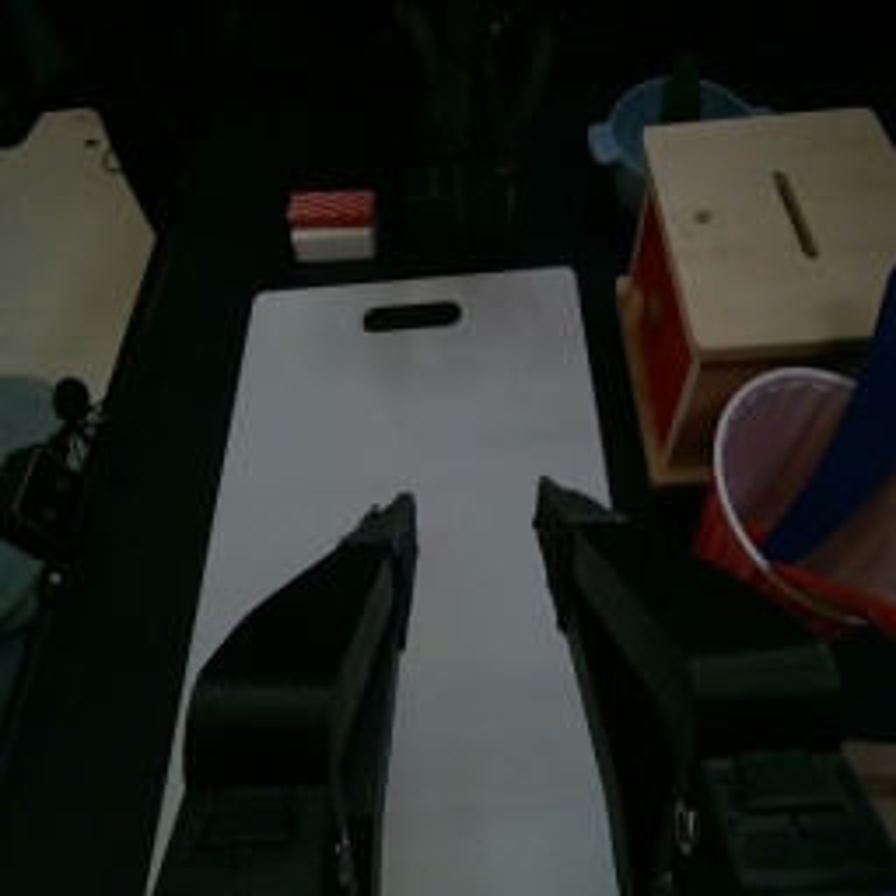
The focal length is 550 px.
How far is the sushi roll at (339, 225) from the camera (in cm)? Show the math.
True size ≈ 7.4 cm
Edges: (288, 225), (372, 225)
Apparent size = 372 − 288 = 84 px
Distance = focal length × true size / apparent size = 550 × 7.4 / 84 = 48.5 cm
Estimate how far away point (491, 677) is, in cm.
32.1
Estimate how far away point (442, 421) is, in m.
0.403
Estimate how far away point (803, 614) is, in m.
0.218
